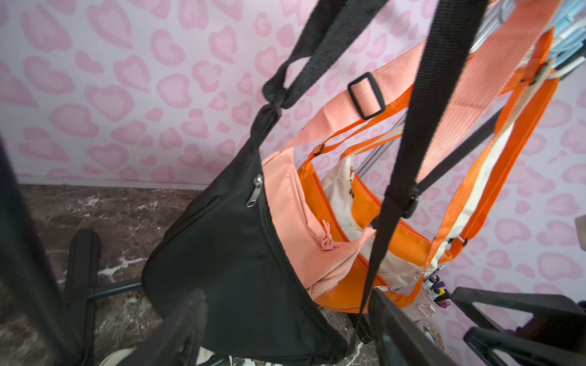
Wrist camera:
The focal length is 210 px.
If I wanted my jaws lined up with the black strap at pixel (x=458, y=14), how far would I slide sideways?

right by 0.09 m

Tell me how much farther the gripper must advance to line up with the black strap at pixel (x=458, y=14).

0.08 m

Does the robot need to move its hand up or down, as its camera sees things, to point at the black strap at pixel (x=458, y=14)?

up

